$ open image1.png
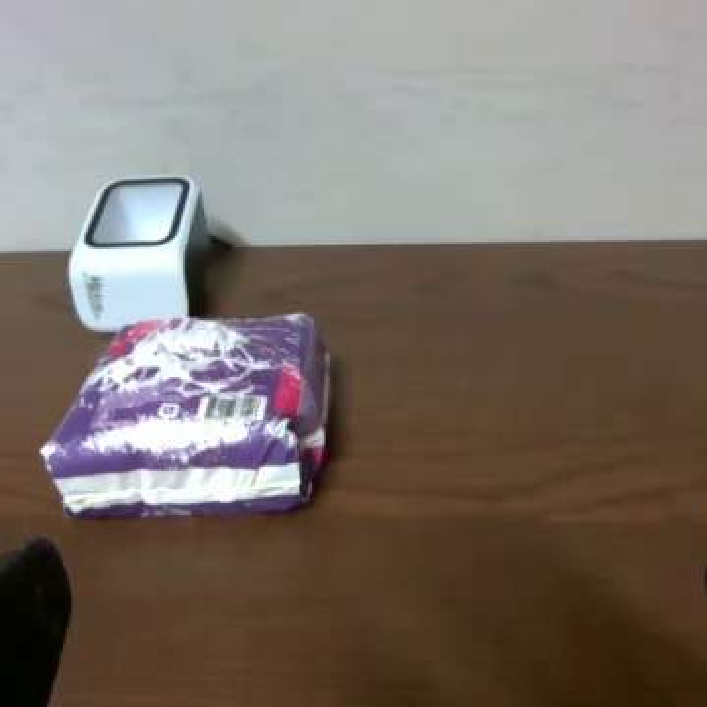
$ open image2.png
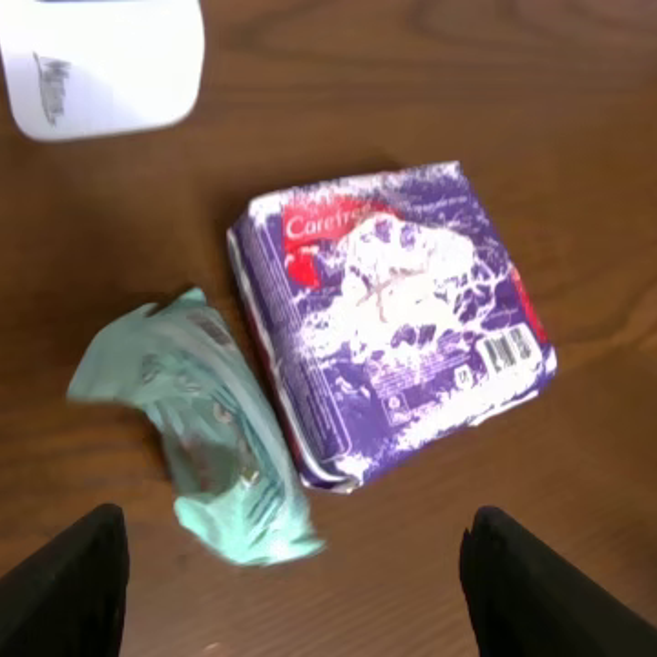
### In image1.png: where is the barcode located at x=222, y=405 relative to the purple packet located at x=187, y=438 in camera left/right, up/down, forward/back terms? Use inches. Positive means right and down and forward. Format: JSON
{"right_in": 0.6, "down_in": -0.6, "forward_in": 0.5}

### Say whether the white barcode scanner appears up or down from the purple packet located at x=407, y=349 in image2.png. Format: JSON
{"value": "up"}

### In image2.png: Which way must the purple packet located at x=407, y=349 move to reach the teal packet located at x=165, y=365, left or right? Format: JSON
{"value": "left"}

